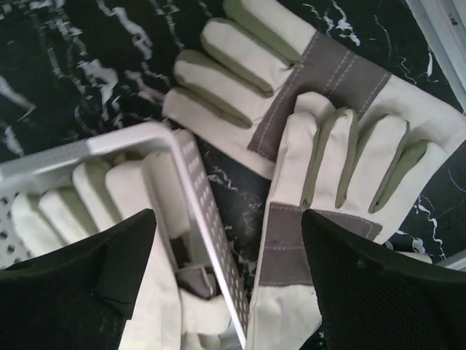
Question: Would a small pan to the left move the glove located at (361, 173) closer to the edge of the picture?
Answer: yes

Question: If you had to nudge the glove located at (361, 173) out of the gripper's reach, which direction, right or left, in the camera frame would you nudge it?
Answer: right

